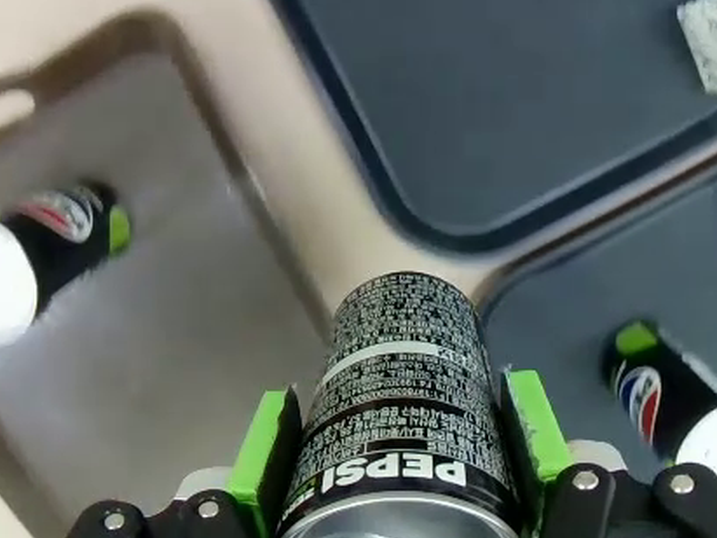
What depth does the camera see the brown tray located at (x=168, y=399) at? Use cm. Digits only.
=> 38.7
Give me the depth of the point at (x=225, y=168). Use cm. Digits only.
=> 34.1
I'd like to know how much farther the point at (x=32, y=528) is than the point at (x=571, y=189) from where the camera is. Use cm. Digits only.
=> 5.5
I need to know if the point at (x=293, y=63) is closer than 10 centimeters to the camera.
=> No
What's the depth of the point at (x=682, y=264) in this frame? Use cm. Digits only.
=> 36.2
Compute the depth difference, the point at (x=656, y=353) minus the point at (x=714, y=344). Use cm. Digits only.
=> -5.2
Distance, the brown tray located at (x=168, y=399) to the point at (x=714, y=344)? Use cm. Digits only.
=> 36.3
